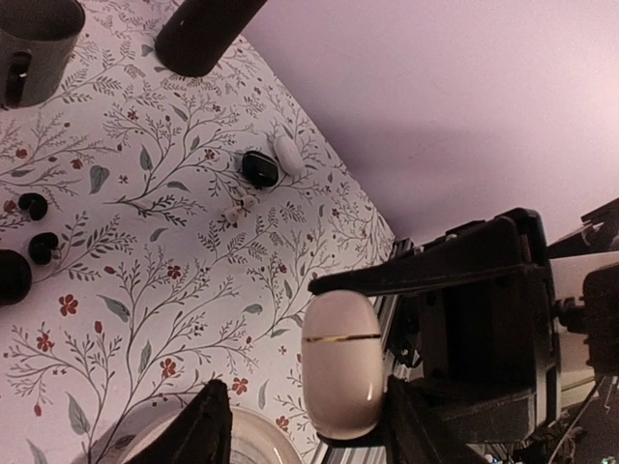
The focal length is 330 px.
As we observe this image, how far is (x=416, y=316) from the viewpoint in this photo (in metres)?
0.534

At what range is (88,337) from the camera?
7.97 inches

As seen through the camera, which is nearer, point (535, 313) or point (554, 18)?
point (535, 313)

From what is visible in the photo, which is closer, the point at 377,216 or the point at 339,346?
the point at 339,346

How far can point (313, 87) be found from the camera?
64.2 centimetres

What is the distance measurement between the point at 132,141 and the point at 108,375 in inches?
9.05

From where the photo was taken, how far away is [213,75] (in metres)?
0.457

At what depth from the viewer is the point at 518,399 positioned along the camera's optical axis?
92mm

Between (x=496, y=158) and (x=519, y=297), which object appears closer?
(x=519, y=297)

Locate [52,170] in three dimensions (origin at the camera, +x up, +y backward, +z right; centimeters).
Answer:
(5.0, -22.7, -22.3)

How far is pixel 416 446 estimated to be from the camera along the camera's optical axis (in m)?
0.065

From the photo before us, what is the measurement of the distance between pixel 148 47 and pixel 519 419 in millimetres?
522

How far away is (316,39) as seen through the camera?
589 mm

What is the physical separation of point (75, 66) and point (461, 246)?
404 millimetres

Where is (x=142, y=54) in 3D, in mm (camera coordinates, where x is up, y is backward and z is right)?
(231, -362, -219)

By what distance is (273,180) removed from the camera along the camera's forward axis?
42.8 centimetres

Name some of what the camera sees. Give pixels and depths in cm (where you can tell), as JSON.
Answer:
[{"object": "egg-shaped charging case", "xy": [340, 362], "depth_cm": 7.9}, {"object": "table", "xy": [173, 290], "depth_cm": 27.7}, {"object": "larger black oval pebble", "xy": [8, 275]}]

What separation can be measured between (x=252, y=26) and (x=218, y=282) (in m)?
0.581
